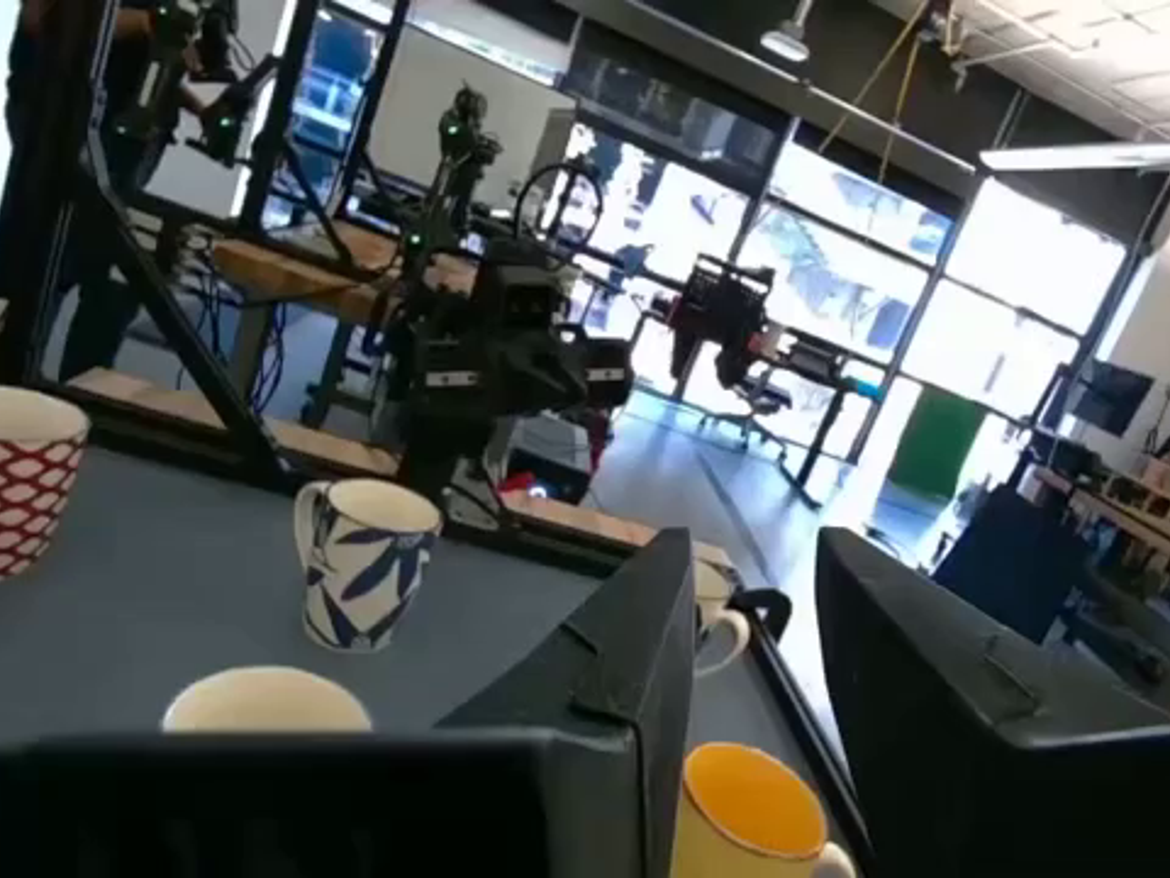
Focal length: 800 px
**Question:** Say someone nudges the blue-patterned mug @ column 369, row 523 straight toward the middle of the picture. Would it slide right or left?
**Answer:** Right.

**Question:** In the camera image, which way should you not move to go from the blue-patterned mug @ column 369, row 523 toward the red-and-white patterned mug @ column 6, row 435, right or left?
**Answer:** Right.

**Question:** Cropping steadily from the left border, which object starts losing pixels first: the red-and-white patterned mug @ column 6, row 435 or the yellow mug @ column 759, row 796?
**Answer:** The red-and-white patterned mug.

